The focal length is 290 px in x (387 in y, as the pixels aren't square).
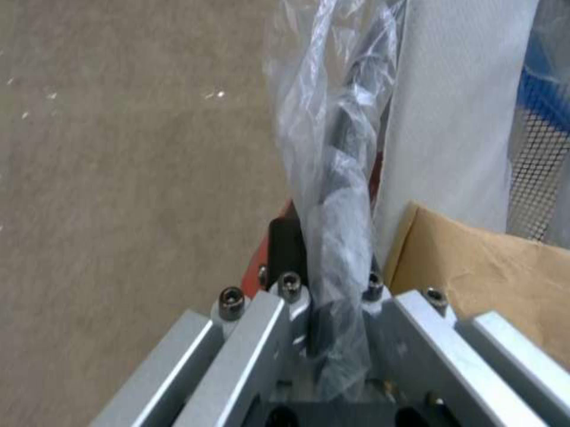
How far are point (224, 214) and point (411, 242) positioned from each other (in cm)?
39.6

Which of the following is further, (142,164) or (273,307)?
(142,164)

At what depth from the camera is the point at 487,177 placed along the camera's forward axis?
0.129 metres

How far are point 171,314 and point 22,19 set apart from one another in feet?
1.533

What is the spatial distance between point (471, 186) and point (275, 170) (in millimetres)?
434

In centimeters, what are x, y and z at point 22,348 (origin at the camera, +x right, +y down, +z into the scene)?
(-31.0, 12.0, 34.2)

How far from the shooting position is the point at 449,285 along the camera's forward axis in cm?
10.6

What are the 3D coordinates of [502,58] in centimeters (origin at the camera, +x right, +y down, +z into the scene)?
(8.3, -4.4, 11.0)

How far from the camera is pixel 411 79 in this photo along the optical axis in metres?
0.095

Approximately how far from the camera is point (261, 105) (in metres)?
0.589

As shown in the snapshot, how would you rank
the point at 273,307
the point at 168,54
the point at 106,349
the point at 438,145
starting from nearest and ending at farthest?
the point at 273,307
the point at 438,145
the point at 106,349
the point at 168,54

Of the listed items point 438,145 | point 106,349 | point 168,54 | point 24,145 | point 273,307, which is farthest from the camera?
point 168,54

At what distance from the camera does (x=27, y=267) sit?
0.371m

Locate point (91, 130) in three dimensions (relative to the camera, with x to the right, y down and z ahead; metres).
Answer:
(-0.307, -0.098, 0.459)

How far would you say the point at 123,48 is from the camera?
0.534 meters

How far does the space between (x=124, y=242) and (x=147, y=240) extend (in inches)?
1.17

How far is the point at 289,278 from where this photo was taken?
100 millimetres

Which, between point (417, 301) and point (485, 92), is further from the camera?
point (485, 92)

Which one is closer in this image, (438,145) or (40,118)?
(438,145)

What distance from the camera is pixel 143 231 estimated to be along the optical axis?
1.411 feet

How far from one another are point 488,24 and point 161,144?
0.479m

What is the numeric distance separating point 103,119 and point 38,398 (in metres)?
0.309

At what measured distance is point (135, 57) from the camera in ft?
1.757
